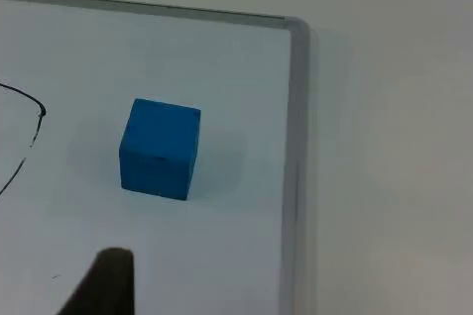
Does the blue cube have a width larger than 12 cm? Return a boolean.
False

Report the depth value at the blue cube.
42.1 cm.

